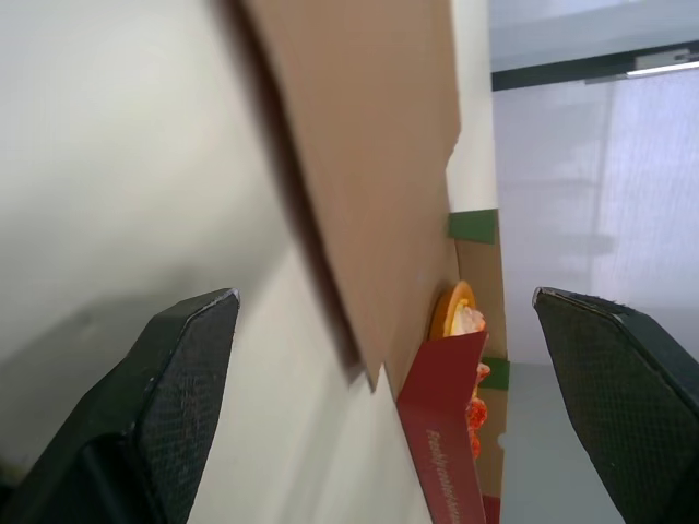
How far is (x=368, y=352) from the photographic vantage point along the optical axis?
7.71 inches

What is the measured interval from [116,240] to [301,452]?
107 mm

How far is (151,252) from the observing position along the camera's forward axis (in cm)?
9.7

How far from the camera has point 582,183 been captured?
880 mm

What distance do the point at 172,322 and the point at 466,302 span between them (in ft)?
1.009

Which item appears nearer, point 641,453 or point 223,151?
point 641,453

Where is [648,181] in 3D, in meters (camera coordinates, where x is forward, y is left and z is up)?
(0.851, -0.592, 0.159)

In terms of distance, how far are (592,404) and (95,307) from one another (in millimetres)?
98

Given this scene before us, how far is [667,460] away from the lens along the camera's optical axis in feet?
0.201

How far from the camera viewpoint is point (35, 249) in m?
0.076

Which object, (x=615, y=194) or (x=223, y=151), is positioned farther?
(x=615, y=194)

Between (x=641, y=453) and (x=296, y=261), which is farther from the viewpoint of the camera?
(x=296, y=261)

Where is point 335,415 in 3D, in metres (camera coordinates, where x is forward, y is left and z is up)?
(0.184, 0.007, -0.066)

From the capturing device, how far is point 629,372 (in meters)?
0.068

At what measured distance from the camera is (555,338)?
0.095 m

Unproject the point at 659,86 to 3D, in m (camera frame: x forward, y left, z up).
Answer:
(0.781, -0.563, 0.319)

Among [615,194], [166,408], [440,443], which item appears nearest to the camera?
[166,408]

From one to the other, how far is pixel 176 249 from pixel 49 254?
0.029m

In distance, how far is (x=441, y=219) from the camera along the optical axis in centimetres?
35.9

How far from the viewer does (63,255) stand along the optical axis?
0.263ft

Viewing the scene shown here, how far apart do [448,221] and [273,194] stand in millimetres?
262

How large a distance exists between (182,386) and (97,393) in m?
0.012

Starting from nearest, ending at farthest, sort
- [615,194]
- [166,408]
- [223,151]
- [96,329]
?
[166,408]
[96,329]
[223,151]
[615,194]
